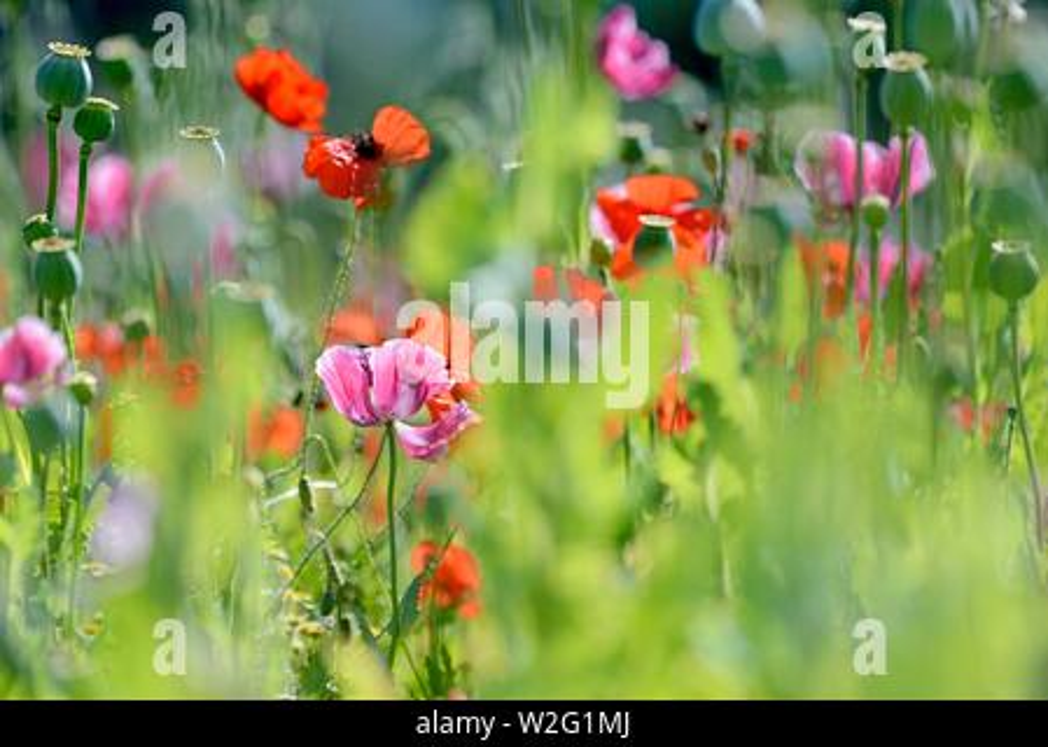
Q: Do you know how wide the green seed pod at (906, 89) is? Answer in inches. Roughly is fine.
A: 1 inch
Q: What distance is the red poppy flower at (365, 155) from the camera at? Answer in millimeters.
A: 2029 millimeters
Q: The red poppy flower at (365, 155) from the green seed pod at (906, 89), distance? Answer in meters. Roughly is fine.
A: 0.32 meters
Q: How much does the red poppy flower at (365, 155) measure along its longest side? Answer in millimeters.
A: 72 millimeters
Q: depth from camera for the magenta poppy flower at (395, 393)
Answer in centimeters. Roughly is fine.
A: 185 centimeters
